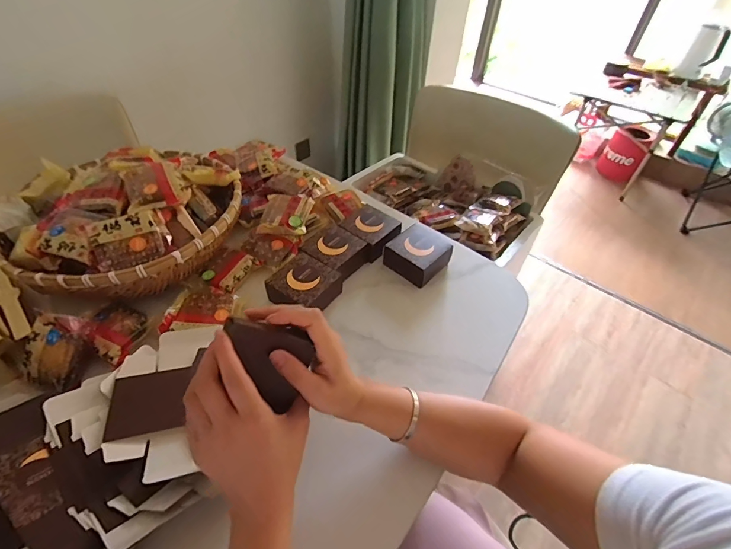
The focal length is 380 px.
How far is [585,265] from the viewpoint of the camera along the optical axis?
6.043 ft

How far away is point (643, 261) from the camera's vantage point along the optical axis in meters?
1.74

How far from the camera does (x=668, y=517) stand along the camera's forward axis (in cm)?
26.4

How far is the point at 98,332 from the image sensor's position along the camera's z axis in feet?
1.73

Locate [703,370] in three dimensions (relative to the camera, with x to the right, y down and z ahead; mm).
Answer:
(1173, 332, 1315)

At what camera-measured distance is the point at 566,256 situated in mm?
1863

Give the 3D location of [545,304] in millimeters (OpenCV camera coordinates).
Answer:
(716, 119, 1508)

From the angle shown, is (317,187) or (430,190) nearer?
(317,187)

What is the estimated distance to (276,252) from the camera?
25.32 inches

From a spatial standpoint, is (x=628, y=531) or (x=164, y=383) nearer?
(x=628, y=531)

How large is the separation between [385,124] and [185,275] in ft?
3.53

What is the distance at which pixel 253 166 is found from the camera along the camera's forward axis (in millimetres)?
754

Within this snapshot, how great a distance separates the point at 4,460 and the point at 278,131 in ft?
4.96

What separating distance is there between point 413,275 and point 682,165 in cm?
188.7

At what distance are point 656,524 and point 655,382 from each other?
1.30 m

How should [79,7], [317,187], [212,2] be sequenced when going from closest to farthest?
1. [317,187]
2. [79,7]
3. [212,2]

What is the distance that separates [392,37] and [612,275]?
1448 mm

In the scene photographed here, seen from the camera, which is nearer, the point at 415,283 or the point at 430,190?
the point at 415,283

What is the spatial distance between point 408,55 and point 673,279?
150.3cm

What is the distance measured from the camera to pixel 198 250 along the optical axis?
22.28 inches

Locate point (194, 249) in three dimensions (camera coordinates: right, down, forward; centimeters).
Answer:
(-24.9, -3.6, 55.0)

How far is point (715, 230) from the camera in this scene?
5.345 feet

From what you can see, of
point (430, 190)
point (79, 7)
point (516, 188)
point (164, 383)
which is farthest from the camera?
point (79, 7)
